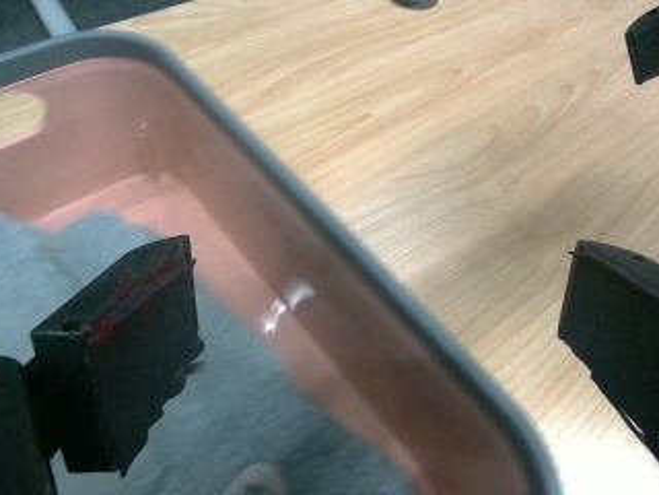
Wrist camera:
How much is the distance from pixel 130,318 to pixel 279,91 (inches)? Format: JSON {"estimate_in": 11.1}
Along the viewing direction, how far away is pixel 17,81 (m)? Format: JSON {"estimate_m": 0.197}
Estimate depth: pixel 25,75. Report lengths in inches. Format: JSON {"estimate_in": 7.8}
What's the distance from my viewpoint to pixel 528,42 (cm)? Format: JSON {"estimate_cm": 38.4}
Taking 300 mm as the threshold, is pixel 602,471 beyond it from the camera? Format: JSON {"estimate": false}
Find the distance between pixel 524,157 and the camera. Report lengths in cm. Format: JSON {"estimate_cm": 30.7}
